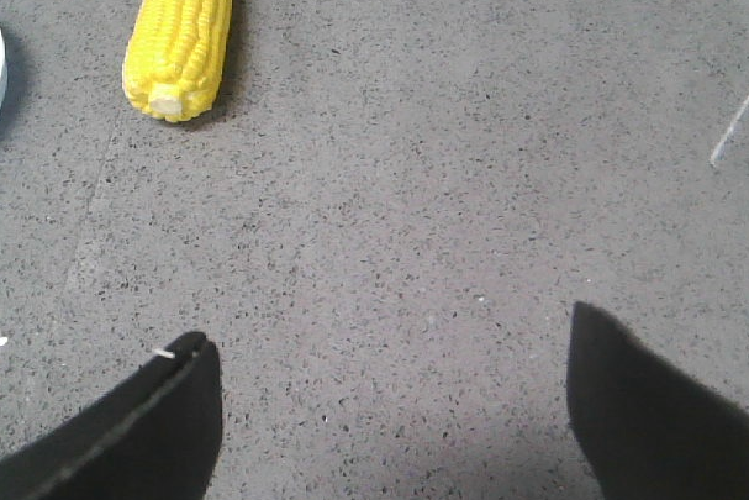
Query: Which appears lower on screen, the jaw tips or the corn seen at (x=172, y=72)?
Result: The jaw tips
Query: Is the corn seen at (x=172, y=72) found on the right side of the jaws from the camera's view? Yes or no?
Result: No
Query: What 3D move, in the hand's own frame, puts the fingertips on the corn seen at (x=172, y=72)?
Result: Left: 11.5 cm, up: 2.5 cm, forward: 21.9 cm
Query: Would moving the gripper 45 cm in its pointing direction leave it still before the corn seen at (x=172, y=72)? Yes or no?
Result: No
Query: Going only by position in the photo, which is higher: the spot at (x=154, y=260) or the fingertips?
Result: The spot at (x=154, y=260)
